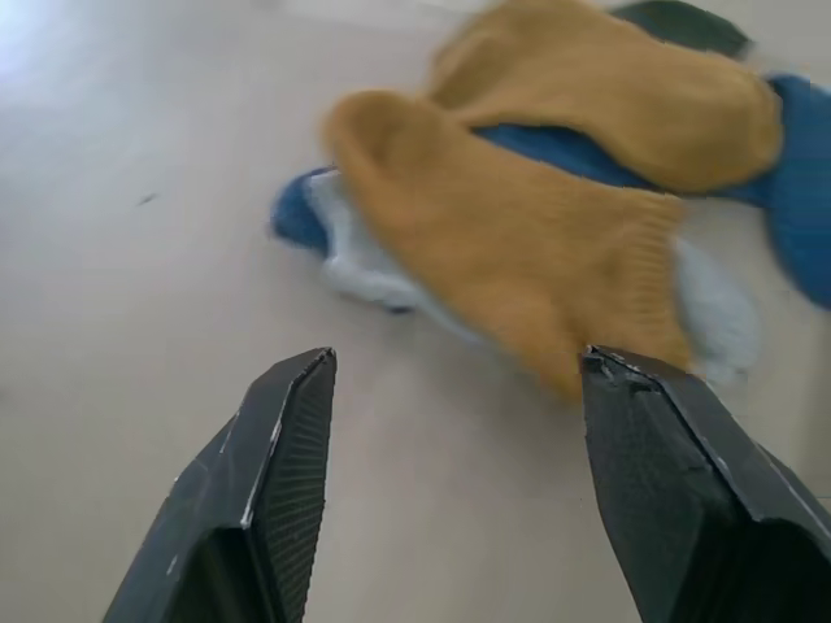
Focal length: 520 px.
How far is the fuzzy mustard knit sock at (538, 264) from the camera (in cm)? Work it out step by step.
True size ≈ 13.2 cm
Edge pixels: (349, 191), (675, 317)
Size in the image = √((675 - 349)² + (317 - 191)²) = 350 px
Distance from the camera = focal length · true size / size in the image = 520 · 13.2 / 350 = 19.6 cm
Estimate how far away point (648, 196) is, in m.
0.201
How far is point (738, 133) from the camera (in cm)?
21.8
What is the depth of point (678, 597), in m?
0.063
